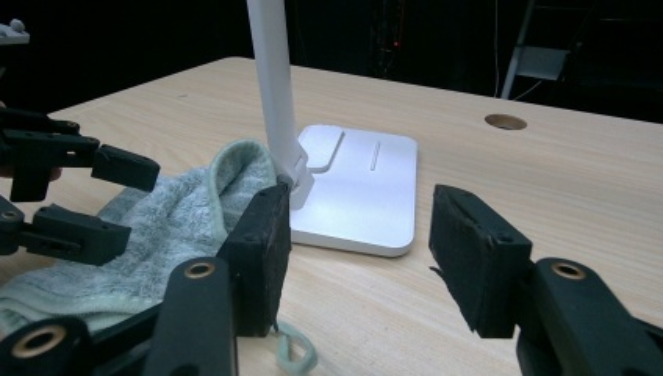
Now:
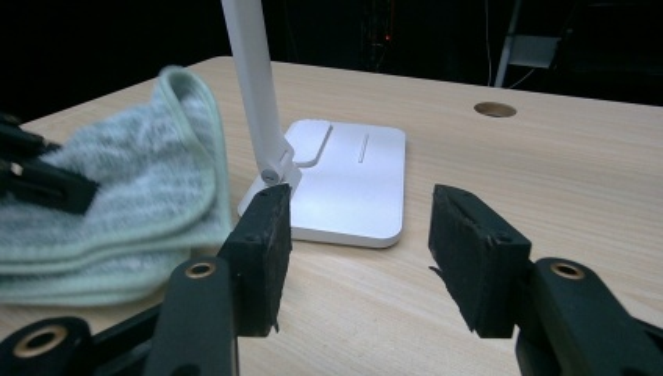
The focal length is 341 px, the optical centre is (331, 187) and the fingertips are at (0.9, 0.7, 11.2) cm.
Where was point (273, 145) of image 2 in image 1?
[289, 149]
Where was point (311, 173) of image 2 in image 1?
[324, 179]
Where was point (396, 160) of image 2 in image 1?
[407, 169]
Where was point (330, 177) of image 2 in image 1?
[342, 184]
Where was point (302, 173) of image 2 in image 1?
[314, 178]
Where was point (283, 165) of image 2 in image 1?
[298, 170]
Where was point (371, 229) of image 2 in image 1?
[382, 238]
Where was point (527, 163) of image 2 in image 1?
[537, 177]
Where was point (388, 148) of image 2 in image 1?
[400, 156]
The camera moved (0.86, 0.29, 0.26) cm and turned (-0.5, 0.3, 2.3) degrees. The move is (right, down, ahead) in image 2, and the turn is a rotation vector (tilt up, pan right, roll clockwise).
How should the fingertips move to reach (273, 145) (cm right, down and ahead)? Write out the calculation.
Match in image 1: (289, 149)
Lens distortion: small
Without the rotation = (289, 149) rotated by (0.5, -0.3, -2.3) degrees = (286, 148)
Disparity in x = 286 - 273 = 13 px
Pixels from centre = 286 - 331 = -45 px
Depth = (focal length × move right - pixels from centre × move ahead) / disparity = (341 × 0.86 - (-45) × 0.26) / 13 = (293.26 - (-11.7)) / 13 = 304.96 / 13 = 23.5 cm
Right of the camera = (x - centre x) × depth / focal length = (273 - 331) × 23.5 / 341 = -4.0 cm
Down from the camera = (y - centre y) × depth / focal length = (145 - 187) × 23.5 / 341 = -2.9 cm
From the fingertips = (right, down, depth) - fingertips = (-4.0, -2.9, 23.5) - (0.9, 0.7, 11.2) = (-4.9, -3.6, 12.3) cm
Between the fingers? no
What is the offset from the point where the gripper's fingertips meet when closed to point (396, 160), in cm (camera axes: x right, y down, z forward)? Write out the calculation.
Match in image 1: (407, 169)
Lens distortion: small
Without the rotation = (407, 169) rotated by (0.5, -0.3, -2.3) degrees = (404, 163)
Disparity in x = 404 - 396 = 8 px, too small to triangulate
Depth by eye ≈ 30.4 cm
Right of the camera = (x - centre x) × depth / focal length = (396 - 331) × 30.4 / 341 = 5.8 cm
Down from the camera = (y - centre y) × depth / focal length = (160 - 187) × 30.4 / 341 = -2.4 cm
From the fingertips = (right, down, depth) - fingertips = (5.8, -2.4, 30.4) - (0.9, 0.7, 11.2) = (4.9, -3.1, 19.2) cm
Between the fingers? no
